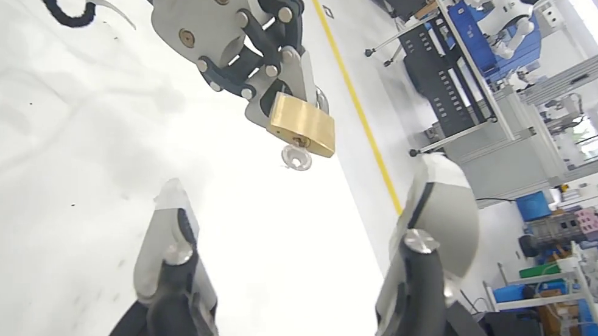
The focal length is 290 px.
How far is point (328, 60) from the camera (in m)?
2.308
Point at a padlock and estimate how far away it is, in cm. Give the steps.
Position in the image: (302, 125)
Edges: (271, 112), (334, 137)
Span in pixels = sqrt((334 - 271)^2 + (137 - 112)^2) = 68 px
Real span ≈ 4.7 cm
Depth = focal length * real span / span in pixels = 290 * 4.7 / 68 = 20.0 cm
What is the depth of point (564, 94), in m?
2.188
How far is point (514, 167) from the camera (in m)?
2.577
